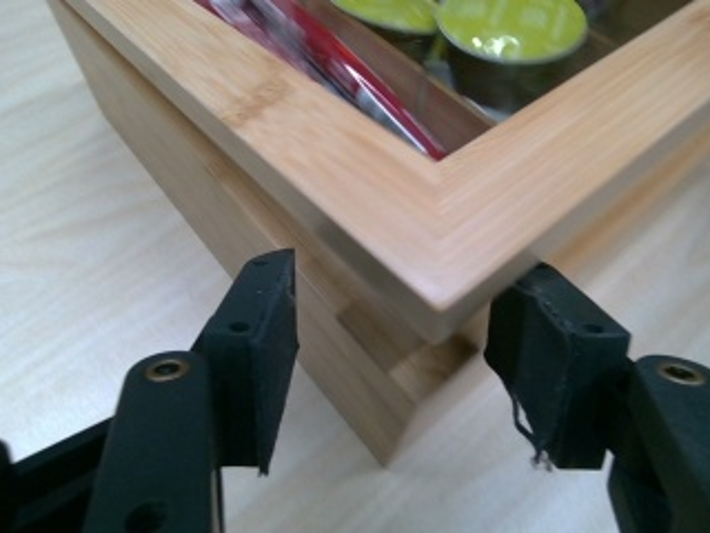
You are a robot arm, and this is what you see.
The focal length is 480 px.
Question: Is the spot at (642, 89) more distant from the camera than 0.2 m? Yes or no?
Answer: no

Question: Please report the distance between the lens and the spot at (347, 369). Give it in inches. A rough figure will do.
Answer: 5 in

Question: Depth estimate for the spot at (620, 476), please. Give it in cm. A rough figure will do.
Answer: 7 cm

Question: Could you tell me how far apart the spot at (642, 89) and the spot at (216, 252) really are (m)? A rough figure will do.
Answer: 0.16 m

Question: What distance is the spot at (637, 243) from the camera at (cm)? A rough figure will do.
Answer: 22 cm

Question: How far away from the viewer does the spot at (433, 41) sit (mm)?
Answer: 181 mm

